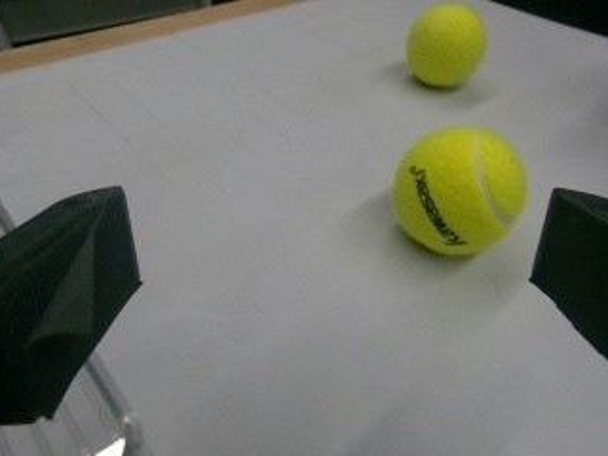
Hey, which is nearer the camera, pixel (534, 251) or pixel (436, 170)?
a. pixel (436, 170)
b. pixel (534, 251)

a. pixel (436, 170)

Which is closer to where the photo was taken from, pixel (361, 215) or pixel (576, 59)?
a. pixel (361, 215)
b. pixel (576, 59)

a. pixel (361, 215)

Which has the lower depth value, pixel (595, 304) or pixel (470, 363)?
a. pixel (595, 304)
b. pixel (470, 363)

a. pixel (595, 304)

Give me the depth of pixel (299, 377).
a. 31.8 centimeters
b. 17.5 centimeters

b. 17.5 centimeters

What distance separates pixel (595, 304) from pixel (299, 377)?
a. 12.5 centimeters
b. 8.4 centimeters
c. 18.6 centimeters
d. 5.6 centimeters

a. 12.5 centimeters

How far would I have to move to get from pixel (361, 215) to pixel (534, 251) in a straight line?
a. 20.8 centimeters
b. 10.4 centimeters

b. 10.4 centimeters

